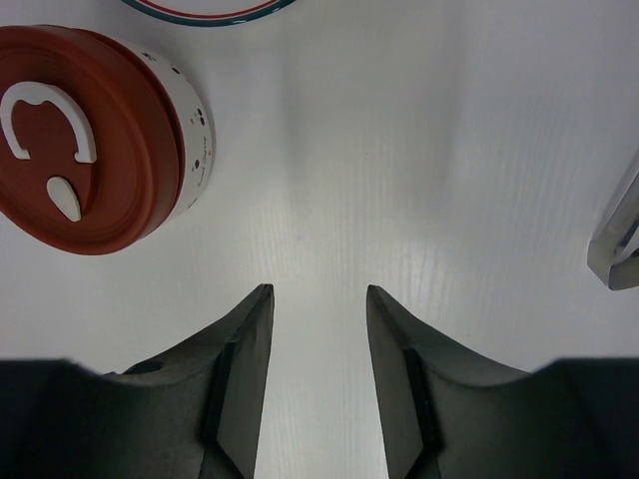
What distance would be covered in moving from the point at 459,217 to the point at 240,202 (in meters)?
0.14

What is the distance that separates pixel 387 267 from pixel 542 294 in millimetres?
95

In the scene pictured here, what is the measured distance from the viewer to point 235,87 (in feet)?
0.76

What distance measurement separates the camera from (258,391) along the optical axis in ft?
0.38

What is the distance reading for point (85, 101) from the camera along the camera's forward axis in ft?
0.59

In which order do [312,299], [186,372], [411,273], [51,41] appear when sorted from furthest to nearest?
[312,299] → [411,273] → [51,41] → [186,372]

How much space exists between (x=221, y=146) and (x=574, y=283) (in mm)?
230

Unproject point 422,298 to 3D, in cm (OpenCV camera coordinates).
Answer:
(6.4, 3.6, 25.3)

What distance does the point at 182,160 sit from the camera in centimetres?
20.7

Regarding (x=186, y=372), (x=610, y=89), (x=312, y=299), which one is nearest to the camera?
(x=186, y=372)

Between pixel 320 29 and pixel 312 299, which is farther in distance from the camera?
pixel 312 299

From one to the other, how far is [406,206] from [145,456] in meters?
0.20

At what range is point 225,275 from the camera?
10.91 inches

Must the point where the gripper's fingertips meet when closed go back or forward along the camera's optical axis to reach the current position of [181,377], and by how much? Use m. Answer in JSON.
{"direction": "back", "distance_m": 0.085}

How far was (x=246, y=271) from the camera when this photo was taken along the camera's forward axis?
0.27m

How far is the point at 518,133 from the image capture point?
0.685ft

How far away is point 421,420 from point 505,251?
18.8 centimetres

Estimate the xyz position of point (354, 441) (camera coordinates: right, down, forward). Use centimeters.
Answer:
(2.5, 15.5, 30.5)

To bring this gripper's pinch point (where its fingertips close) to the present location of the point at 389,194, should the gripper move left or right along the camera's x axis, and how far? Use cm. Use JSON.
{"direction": "right", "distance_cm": 4.1}

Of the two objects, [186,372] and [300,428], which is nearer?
[186,372]

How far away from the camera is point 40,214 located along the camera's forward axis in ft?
0.68

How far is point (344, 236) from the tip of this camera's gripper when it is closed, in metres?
0.10

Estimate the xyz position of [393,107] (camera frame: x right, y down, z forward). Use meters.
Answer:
(0.039, -0.076, 0.217)

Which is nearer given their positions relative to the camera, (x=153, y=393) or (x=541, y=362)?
(x=153, y=393)

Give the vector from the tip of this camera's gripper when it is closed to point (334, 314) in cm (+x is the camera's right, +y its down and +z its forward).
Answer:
(1.0, 3.0, 12.1)

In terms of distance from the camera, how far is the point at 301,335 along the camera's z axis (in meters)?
0.28

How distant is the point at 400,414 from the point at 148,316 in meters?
0.27
